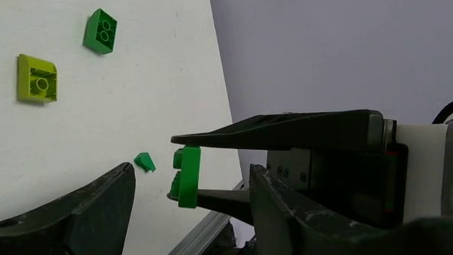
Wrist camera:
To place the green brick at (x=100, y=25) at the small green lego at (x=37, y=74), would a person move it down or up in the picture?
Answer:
Down.
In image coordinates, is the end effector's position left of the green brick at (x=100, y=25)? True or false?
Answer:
False.
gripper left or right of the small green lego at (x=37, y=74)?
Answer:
Right.
